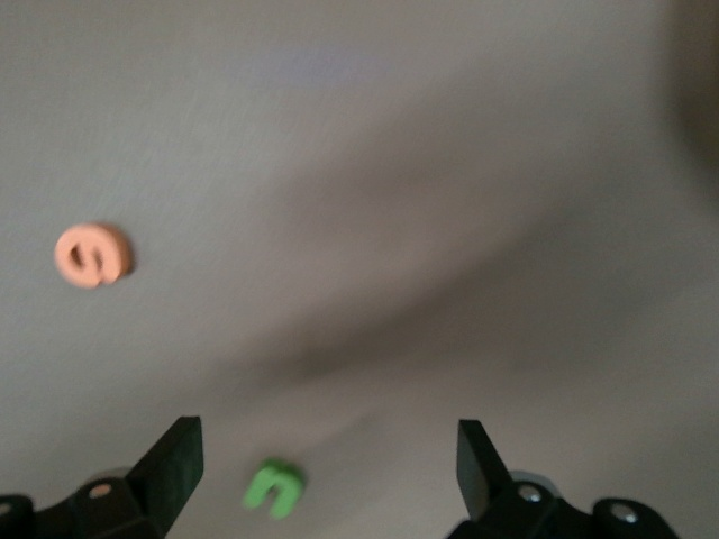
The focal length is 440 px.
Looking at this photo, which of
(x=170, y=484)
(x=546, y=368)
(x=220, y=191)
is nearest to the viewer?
(x=170, y=484)

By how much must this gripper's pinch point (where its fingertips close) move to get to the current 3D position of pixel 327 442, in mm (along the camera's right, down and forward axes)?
(-6, 24, 47)

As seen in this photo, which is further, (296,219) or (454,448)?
(454,448)

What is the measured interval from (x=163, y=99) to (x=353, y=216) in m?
0.089

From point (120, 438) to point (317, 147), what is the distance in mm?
166

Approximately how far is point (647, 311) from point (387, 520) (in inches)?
6.45

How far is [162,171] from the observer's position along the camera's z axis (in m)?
0.179

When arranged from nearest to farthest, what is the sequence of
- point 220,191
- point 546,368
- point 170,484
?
1. point 170,484
2. point 220,191
3. point 546,368

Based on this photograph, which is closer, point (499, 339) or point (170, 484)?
point (170, 484)

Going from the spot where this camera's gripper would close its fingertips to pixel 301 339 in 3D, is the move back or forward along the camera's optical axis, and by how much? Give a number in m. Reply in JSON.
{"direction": "forward", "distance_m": 0.034}

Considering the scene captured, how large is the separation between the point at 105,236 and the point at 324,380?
11.2cm

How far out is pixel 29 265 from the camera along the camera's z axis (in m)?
0.187

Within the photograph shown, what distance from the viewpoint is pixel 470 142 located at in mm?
179

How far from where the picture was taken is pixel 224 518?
22.0cm

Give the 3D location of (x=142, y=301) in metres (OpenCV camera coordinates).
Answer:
(-0.098, 0.013, 0.192)

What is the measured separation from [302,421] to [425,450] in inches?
2.44

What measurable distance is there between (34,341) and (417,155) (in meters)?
0.190

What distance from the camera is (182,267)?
0.619ft

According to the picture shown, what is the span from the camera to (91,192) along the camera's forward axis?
18.0cm

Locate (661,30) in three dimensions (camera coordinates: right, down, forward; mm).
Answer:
(118, -95, 171)

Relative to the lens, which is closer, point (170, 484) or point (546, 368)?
point (170, 484)

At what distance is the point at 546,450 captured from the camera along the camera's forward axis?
0.215 metres

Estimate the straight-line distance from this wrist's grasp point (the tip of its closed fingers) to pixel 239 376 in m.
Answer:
0.060

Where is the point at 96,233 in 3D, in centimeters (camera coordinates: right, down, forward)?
(-10.9, -1.6, 17.7)

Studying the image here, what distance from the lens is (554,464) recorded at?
0.713 ft

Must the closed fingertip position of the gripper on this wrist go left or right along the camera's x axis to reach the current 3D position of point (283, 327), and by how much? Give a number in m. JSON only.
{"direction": "left", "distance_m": 0.025}

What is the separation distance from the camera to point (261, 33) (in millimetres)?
168
